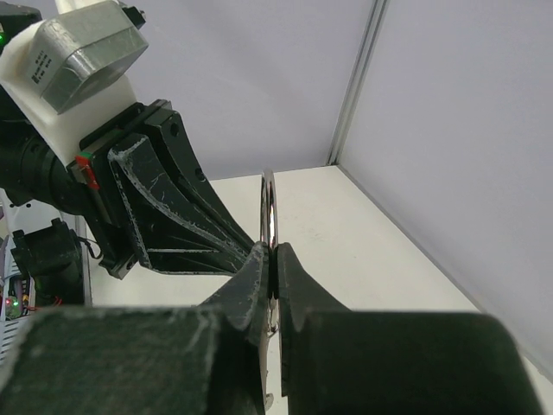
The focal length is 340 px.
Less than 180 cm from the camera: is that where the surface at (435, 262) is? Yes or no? yes
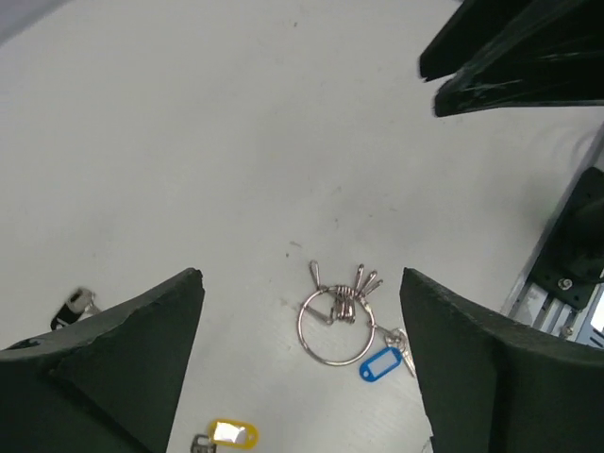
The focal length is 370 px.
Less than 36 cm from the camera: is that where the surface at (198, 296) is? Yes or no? yes
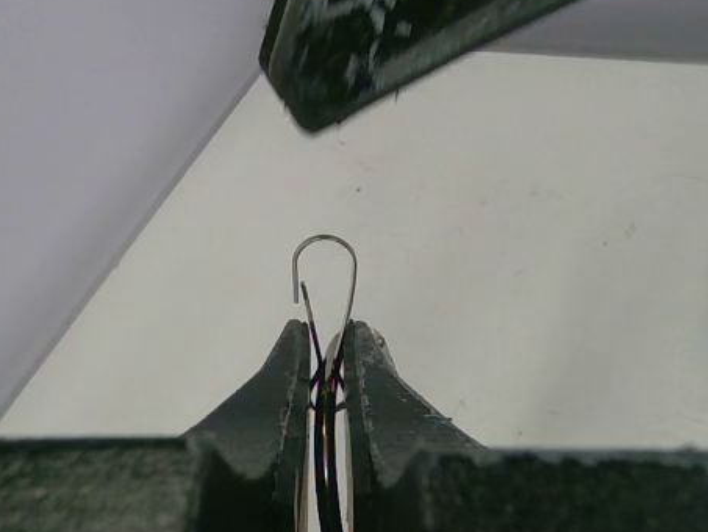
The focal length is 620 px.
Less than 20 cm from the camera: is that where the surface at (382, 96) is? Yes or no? yes
